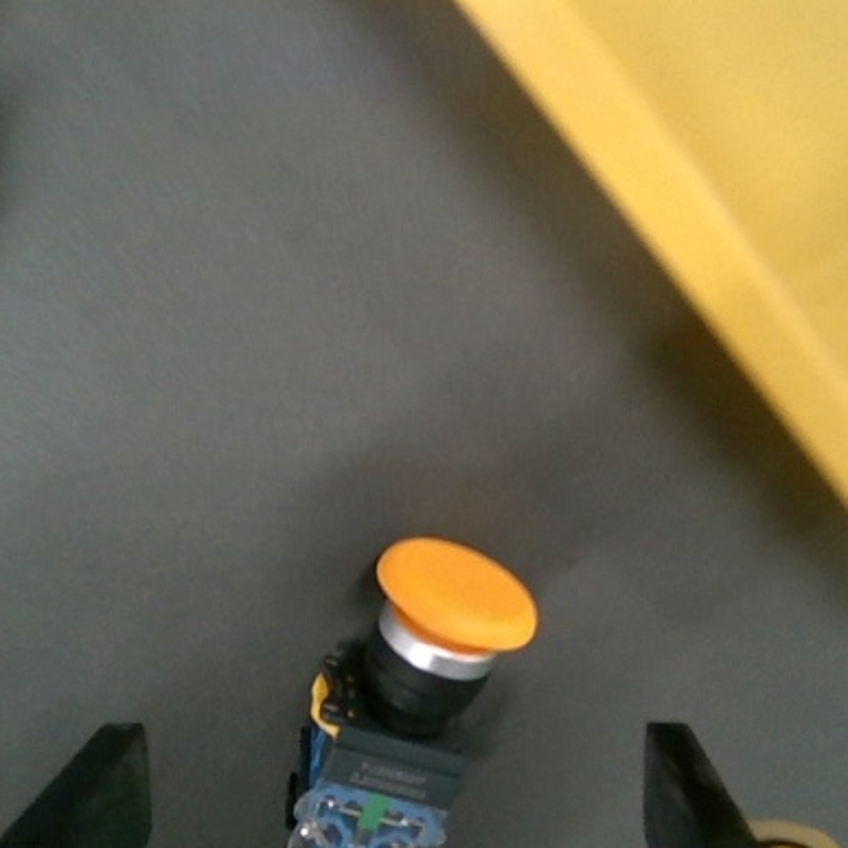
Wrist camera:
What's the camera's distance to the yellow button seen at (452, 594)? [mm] About 198 mm
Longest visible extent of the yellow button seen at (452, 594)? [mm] About 39 mm
